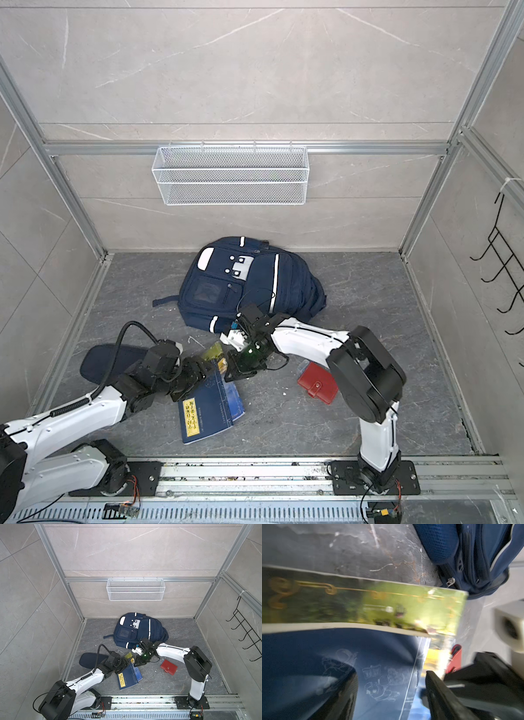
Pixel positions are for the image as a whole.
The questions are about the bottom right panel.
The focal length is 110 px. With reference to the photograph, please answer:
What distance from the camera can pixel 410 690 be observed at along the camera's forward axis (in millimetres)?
110

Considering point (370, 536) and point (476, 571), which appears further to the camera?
point (476, 571)

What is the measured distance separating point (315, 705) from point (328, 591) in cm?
7.5

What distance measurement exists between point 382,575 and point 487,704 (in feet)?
0.477

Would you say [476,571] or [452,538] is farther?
[476,571]

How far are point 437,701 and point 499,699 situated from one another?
0.213 feet

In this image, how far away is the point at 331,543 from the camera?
79 millimetres

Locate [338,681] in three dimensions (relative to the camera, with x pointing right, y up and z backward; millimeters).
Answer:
(-40, -41, -80)

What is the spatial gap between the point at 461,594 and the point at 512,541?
255mm

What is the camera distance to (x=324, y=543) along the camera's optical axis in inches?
2.98

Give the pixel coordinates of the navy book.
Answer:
(302, 659)

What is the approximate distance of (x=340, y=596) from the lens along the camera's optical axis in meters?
0.084

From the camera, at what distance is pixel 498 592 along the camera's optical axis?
0.633 metres

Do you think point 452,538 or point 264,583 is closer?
point 264,583

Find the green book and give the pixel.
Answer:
[388,603]

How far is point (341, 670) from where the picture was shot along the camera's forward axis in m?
0.081

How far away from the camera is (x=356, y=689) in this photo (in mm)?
93

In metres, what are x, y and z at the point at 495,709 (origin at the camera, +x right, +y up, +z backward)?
(0.087, -0.070, -0.097)

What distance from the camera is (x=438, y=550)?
0.482 ft
